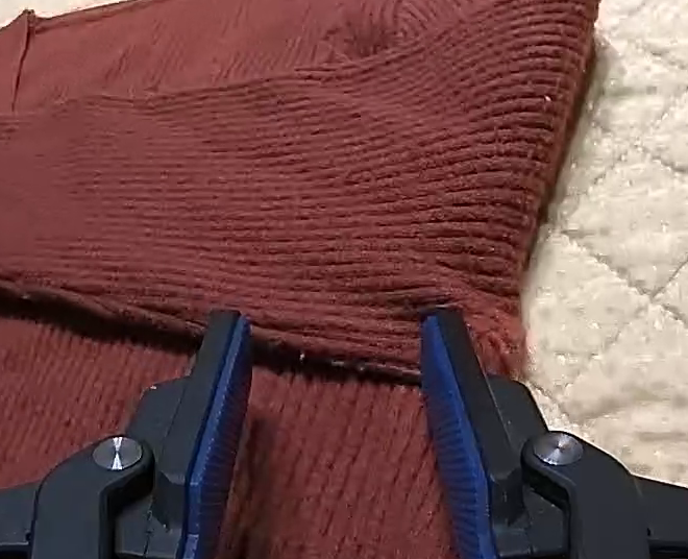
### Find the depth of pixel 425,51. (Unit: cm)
16.2

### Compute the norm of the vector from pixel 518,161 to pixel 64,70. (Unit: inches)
8.6

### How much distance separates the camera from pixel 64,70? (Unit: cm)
25.9

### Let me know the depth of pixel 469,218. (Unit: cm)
13.5

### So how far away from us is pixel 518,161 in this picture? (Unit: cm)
13.5

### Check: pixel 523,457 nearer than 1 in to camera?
no

